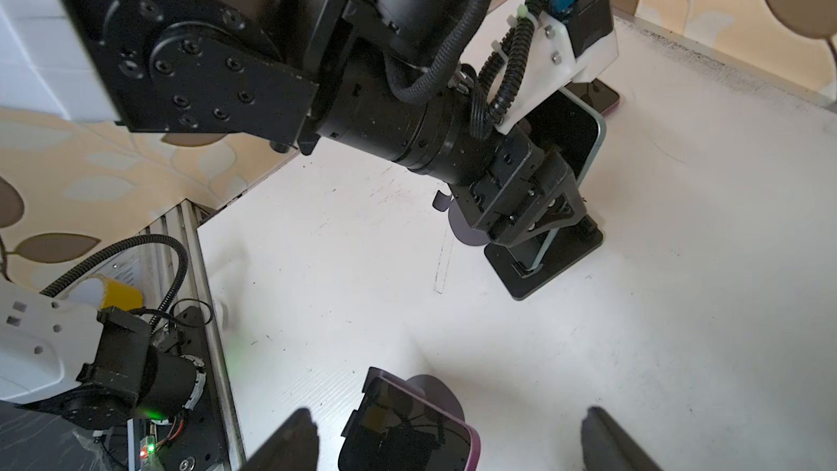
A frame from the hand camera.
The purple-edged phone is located 16.6 cm from the end effector's fingertips.
